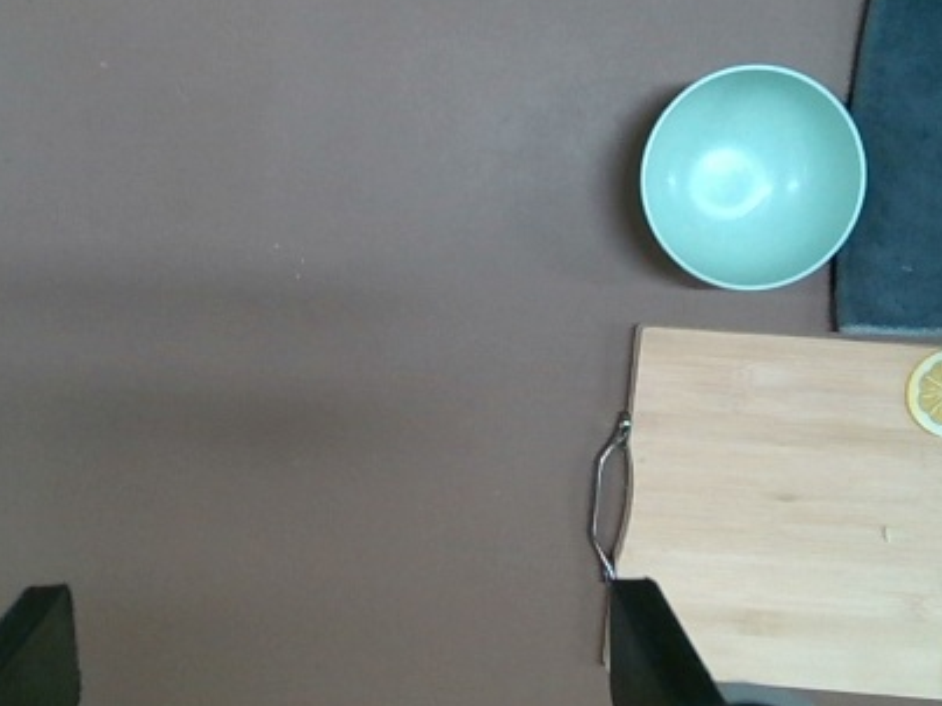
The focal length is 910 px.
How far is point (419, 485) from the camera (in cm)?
60.8
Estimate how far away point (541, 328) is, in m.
0.60
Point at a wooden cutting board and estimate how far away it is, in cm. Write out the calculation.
Pixel: (807, 529)
Endpoints: (859, 690), (888, 343)
Apparent span = sqrt((888 - 859)**2 + (690 - 343)**2) = 348 px
Actual span ~ 23.5 cm
Depth = focal length * actual span / apparent span = 910 * 23.5 / 348 = 61.5 cm
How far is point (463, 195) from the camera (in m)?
0.59
